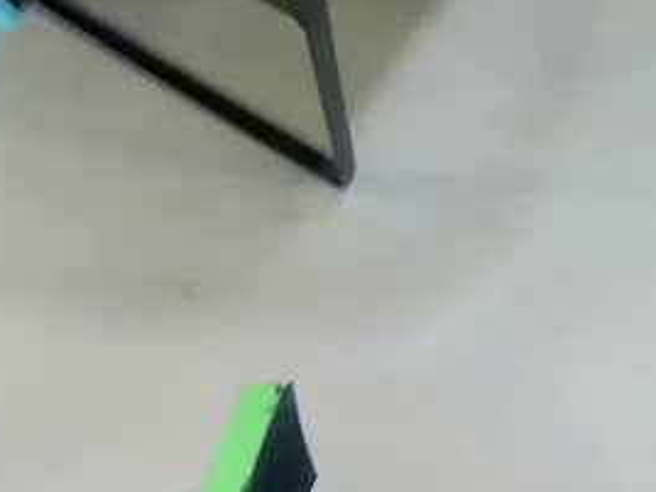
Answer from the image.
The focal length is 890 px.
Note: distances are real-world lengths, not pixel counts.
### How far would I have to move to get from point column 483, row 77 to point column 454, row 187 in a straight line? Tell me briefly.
approx 0.059m

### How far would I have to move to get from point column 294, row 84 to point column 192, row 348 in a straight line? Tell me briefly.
approx 0.136m

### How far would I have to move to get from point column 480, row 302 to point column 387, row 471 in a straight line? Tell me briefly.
approx 0.086m

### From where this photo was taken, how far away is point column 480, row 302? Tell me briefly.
Roughly 0.393m.

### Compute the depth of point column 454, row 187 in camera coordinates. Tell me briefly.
Its depth is about 0.408m.

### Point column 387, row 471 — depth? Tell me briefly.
That's 0.377m.

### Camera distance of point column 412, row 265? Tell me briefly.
Somewhere near 0.400m.

